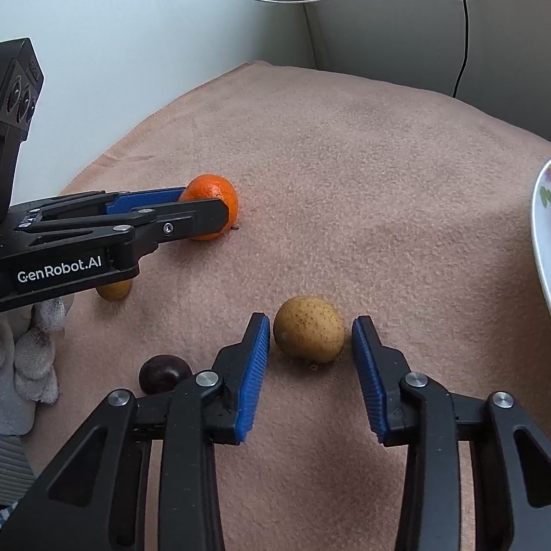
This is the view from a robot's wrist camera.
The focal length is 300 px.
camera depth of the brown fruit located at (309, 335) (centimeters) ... 10.9
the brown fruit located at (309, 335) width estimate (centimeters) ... 3.0
